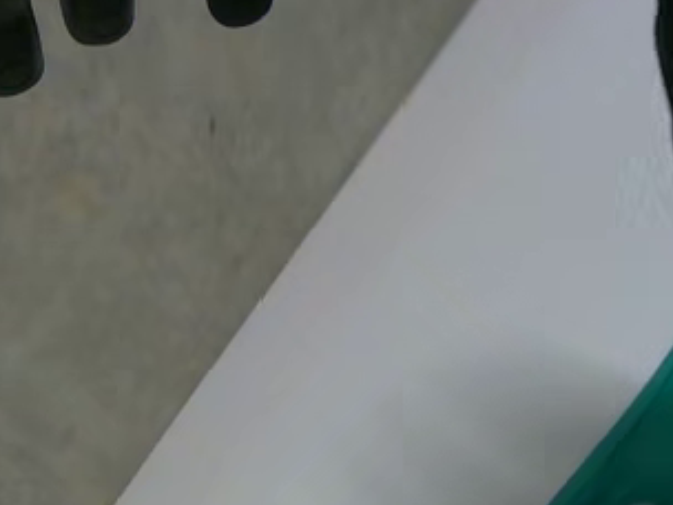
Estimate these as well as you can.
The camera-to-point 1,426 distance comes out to 58.7 centimeters.
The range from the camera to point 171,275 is 61.1 centimeters.
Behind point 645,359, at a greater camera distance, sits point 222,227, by 33.9 centimeters.
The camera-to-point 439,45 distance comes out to 64.7 centimeters.
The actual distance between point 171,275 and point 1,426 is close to 16.1 centimeters.
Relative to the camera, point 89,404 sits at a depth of 60.4 centimeters.
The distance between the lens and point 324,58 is 62.5 centimeters.
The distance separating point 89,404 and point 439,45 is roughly 35.9 centimeters.
